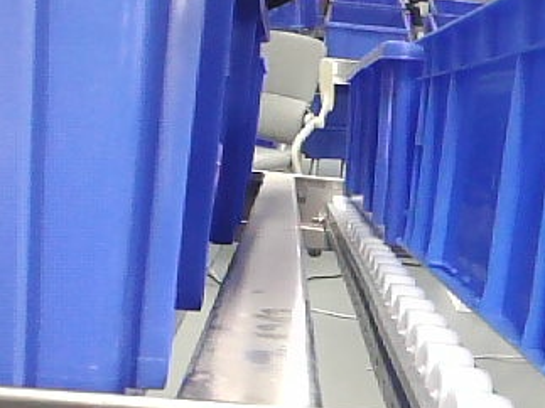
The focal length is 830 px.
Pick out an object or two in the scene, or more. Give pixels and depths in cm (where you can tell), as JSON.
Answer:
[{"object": "white roller track", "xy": [422, 331], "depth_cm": 49.7}, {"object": "steel guide rail", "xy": [269, 297]}]

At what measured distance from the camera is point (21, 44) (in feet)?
0.718

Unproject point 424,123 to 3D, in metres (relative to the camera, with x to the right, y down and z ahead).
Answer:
(0.108, -0.058, 0.594)

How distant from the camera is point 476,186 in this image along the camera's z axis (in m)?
0.481

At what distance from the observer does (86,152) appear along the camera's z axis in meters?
0.229

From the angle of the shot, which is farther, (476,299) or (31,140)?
(476,299)

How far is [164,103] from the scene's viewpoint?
0.805 feet

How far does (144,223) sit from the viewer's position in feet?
0.801

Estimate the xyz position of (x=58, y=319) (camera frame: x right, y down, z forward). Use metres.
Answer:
(-0.060, 0.033, 0.234)

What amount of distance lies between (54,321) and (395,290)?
41.9 cm

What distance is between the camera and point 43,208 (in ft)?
0.750

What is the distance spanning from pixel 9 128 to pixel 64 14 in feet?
0.110

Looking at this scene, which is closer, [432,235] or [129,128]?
[129,128]

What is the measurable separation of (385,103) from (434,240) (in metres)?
0.159

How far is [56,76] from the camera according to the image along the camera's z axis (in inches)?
8.84

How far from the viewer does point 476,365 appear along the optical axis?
40.6 cm

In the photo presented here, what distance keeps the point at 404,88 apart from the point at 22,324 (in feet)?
1.502
